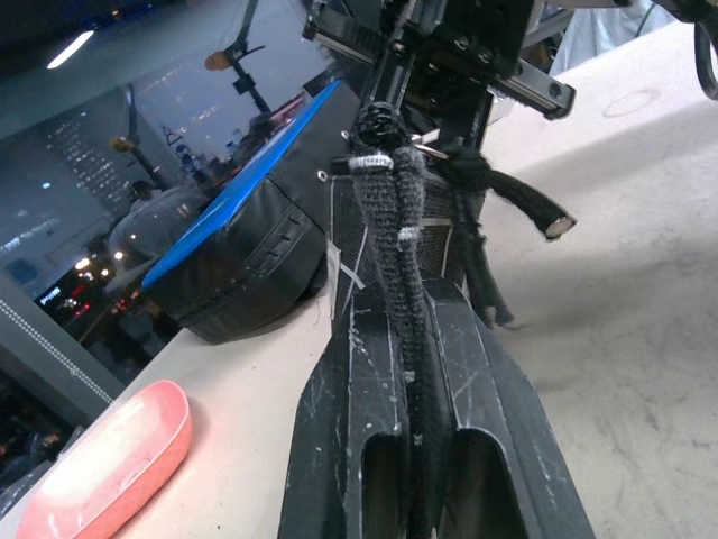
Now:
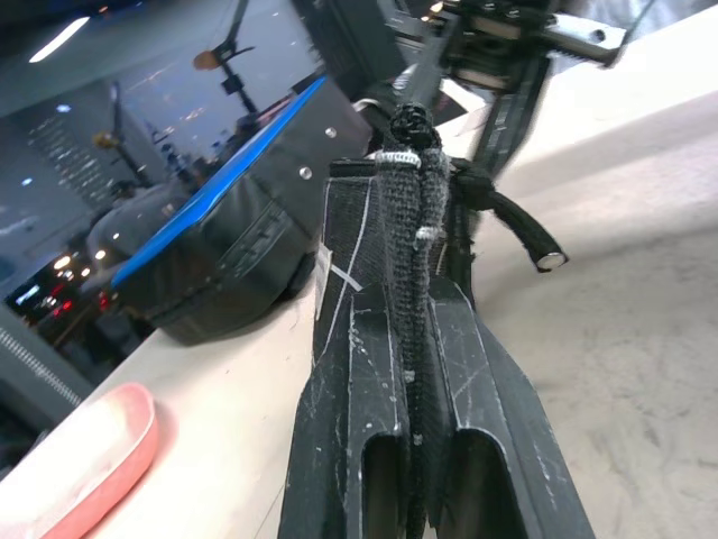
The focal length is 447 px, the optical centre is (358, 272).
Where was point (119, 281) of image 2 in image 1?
[149, 284]
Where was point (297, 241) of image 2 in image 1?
[317, 242]
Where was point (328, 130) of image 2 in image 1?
[343, 133]
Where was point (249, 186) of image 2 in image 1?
[270, 191]
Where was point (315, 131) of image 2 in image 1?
[331, 135]
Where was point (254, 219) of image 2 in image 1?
[275, 222]
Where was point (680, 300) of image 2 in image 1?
[681, 294]
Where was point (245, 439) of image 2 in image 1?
[275, 430]
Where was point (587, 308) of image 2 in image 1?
[594, 302]
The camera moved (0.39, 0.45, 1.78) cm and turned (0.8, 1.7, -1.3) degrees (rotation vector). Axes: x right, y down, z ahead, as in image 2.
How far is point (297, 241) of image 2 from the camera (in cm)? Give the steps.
Same point in image 1: (317, 242)
Lens distortion: small
Corrected for the turn = (317, 242) rotated by (-0.8, -1.7, 1.3) degrees = (304, 247)
Parallax in x = 304 − 297 = 7 px, too small to triangulate
Estimated depth ≈ 42.9 cm
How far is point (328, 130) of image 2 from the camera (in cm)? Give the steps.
Same point in image 1: (343, 133)
Lens distortion: small
Corrected for the turn = (343, 133) rotated by (-0.8, -1.7, 1.3) degrees = (333, 139)
Parallax in y = 139 − 130 = 9 px, too small to triangulate
Estimated depth ≈ 52.5 cm
